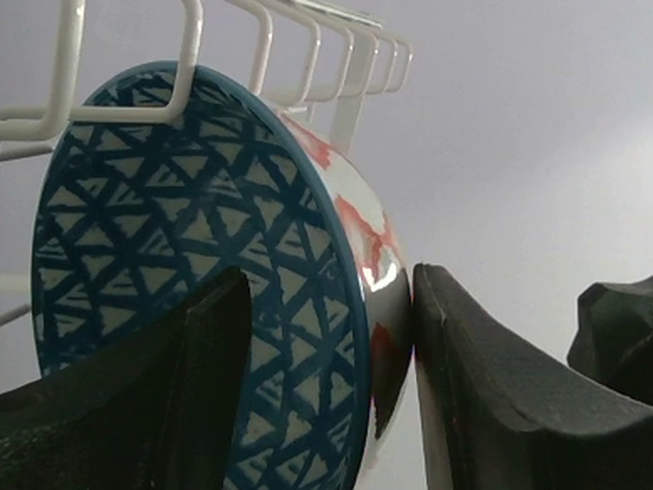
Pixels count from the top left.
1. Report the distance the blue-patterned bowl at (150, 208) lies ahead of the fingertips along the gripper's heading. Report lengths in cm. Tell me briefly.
Close to 2.8 centimeters.
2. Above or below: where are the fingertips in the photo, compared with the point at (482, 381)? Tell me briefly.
The fingertips appear above the point at (482, 381) in the photo.
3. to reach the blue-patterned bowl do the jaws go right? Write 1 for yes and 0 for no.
0
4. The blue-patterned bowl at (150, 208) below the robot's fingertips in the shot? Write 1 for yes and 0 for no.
0.
